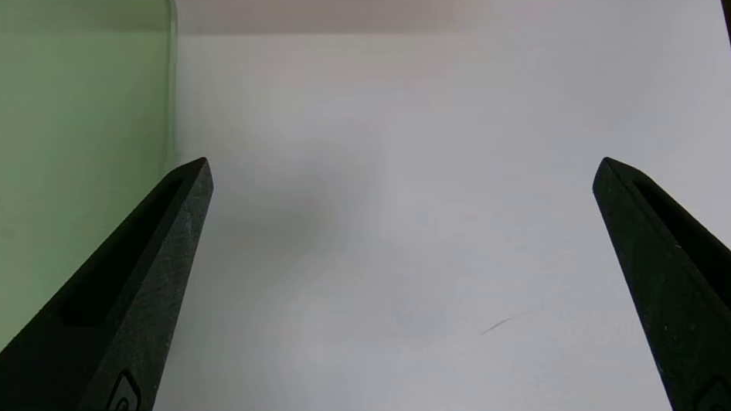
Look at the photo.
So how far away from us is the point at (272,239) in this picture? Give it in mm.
320 mm

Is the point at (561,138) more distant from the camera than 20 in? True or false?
false

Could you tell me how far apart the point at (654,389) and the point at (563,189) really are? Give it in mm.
139 mm

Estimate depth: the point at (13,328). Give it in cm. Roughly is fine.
29 cm

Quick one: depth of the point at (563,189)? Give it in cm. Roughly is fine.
35 cm

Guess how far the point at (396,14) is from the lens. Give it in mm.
363 mm

